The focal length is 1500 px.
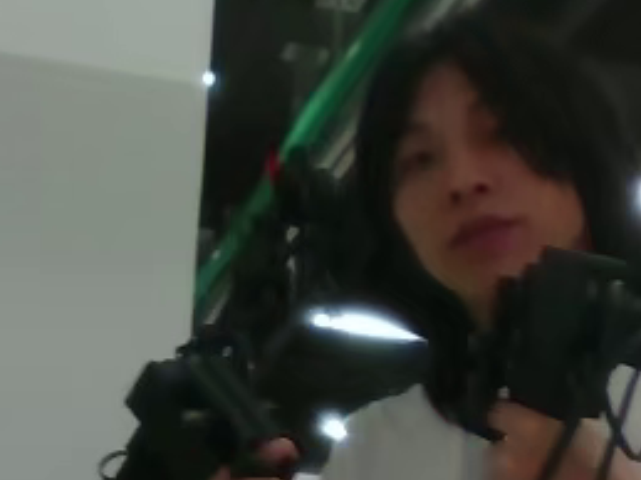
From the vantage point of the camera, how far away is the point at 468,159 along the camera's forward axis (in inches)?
45.32

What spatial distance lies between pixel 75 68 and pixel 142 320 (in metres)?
0.361

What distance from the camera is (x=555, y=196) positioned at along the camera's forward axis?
3.748 feet

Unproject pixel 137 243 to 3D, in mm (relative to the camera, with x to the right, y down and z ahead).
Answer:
(-239, 5, 1967)

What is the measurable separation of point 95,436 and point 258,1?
3.787 metres

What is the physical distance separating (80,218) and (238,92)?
397.2 centimetres

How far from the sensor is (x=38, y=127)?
6.455 feet

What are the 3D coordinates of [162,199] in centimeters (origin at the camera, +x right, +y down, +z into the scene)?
(-21.0, -5.4, 199.8)

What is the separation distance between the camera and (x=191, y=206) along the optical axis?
2008 millimetres

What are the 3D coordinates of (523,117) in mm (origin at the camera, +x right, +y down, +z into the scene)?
(149, -91, 1145)

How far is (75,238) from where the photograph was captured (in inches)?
76.33

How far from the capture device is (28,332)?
1880 millimetres

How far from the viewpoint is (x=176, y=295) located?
196.5 cm

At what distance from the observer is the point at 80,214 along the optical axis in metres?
1.952

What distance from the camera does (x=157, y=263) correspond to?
1.968m
